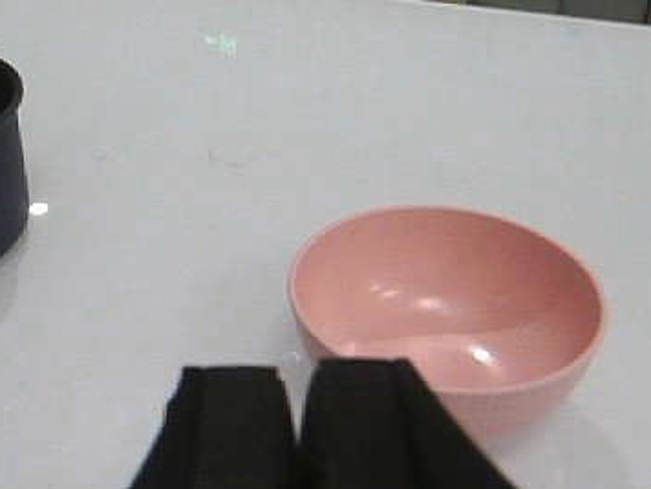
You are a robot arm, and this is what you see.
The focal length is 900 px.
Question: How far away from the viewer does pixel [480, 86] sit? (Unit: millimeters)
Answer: 728 mm

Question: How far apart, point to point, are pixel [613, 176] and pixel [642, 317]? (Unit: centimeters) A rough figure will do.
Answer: 15 cm

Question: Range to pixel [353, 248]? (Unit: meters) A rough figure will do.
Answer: 0.44 m

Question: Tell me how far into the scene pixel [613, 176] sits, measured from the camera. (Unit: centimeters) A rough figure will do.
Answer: 61 cm

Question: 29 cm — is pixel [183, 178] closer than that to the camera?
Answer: no

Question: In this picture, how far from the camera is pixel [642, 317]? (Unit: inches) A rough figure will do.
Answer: 19 in

